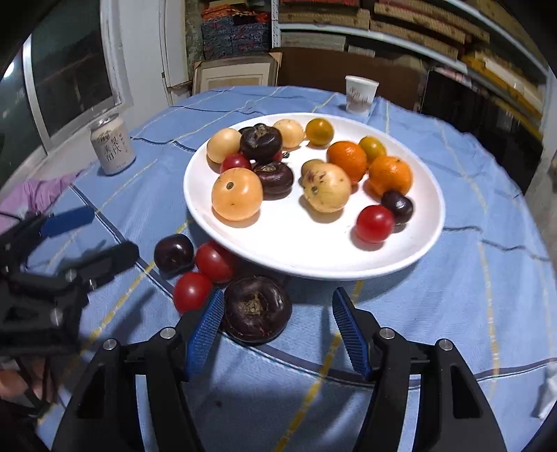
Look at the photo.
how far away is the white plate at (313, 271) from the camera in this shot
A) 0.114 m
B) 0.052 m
A) 0.114 m
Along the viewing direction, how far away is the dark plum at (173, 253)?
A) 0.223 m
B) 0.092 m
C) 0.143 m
C) 0.143 m
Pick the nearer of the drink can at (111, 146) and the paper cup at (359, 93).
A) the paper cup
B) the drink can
B) the drink can
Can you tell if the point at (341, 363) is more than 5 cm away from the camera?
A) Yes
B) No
A) Yes
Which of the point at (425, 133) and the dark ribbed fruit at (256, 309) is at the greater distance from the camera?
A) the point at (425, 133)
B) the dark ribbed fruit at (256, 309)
A) the point at (425, 133)
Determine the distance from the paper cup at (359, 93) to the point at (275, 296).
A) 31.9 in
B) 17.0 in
B) 17.0 in
